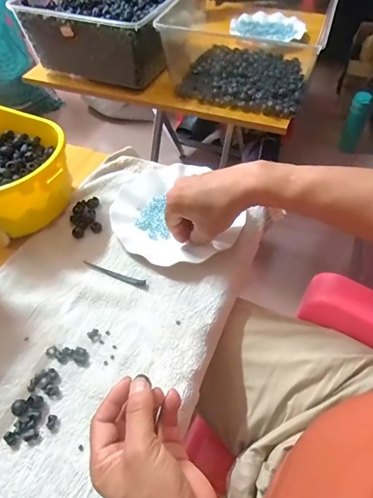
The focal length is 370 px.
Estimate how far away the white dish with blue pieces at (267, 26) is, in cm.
95.2
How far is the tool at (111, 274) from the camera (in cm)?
47.7
